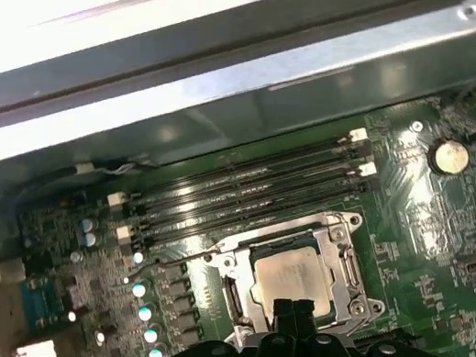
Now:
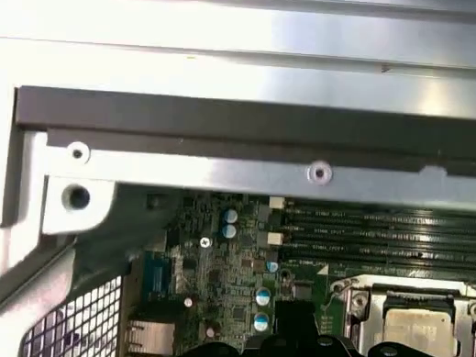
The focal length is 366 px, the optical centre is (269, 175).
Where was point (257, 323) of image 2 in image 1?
[141, 313]
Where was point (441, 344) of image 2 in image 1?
[314, 277]
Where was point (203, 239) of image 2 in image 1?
[72, 255]
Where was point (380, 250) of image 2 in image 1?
[234, 209]
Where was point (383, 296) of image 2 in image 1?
[248, 251]
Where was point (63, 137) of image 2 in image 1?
out of view
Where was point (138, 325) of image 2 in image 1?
[21, 352]
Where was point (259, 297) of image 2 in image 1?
[134, 290]
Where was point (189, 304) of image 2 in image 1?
[73, 318]
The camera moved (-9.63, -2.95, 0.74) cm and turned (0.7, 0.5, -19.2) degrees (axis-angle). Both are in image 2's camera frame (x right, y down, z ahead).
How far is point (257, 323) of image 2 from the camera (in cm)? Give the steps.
Match in image 1: (141, 313)
Lens distortion: small
Corrected for the turn = (141, 313) rotated by (-0.7, -0.5, 19.2) degrees = (98, 268)
Disparity in x = 98 − 257 = -159 px
Pixels from centre = 98 − 269 = -171 px
Depth = (focal length × move right − pixels from centre × move ahead) / disparity = (366 × (-9.63) − (-171) × 0.74) / (-159) = (-3524.58 − (-126.54)) / (-159) = -3398.04 / (-159) = 21.4 cm
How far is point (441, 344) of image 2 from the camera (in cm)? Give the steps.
Match in image 1: (314, 277)
Lens distortion: small
Corrected for the turn = (314, 277) rotated by (-0.7, -0.5, 19.2) degrees = (274, 290)
Disparity in x = 274 − 441 = -167 px
Pixels from centre = 274 − 269 = 5 px
Depth = (focal length × move right − pixels from centre × move ahead) / disparity = (366 × (-9.63) − 5 × 0.74) / (-167) = (-3524.58 − 3.7) / (-167) = -3528.28 / (-167) = 21.1 cm
